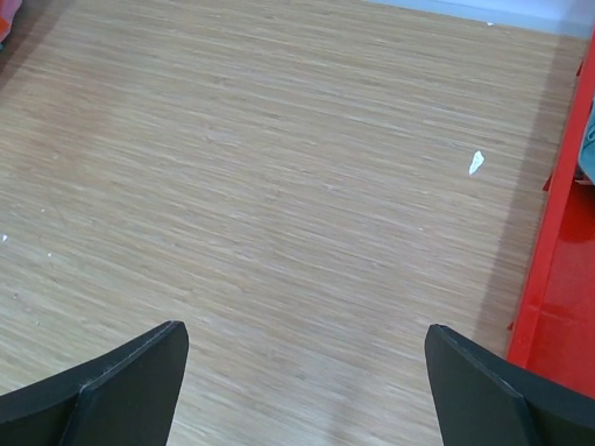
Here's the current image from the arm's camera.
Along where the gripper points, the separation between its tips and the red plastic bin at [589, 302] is 160 millimeters.
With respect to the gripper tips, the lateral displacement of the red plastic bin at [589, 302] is 248 millimeters right.
